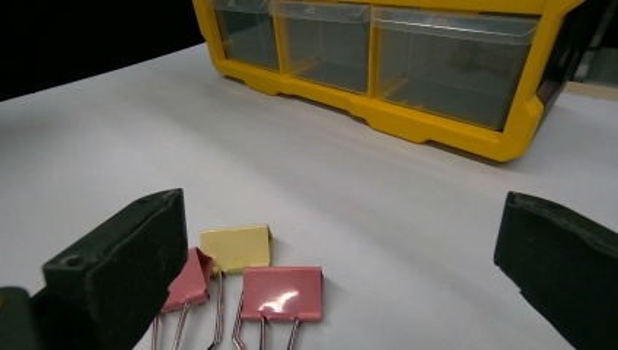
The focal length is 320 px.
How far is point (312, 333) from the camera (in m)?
0.156
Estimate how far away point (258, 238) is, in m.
0.189
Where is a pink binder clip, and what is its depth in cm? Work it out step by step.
Pixel: (282, 289)
Endpoints: (239, 308), (321, 308)
Size in the image = 321 - 239 = 82 px
Real size: about 4.2 cm
Depth = focal length * real size / size in the image = 320 * 4.2 / 82 = 16.4 cm
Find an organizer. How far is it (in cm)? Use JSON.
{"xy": [430, 66], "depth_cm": 25.1}
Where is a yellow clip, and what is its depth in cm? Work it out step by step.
Pixel: (236, 245)
Endpoints: (204, 253), (270, 247)
Size in the image = sqrt((270 - 204)^2 + (253 - 247)^2) = 66 px
Real size: about 3.9 cm
Depth = focal length * real size / size in the image = 320 * 3.9 / 66 = 18.9 cm
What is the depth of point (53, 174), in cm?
29.4
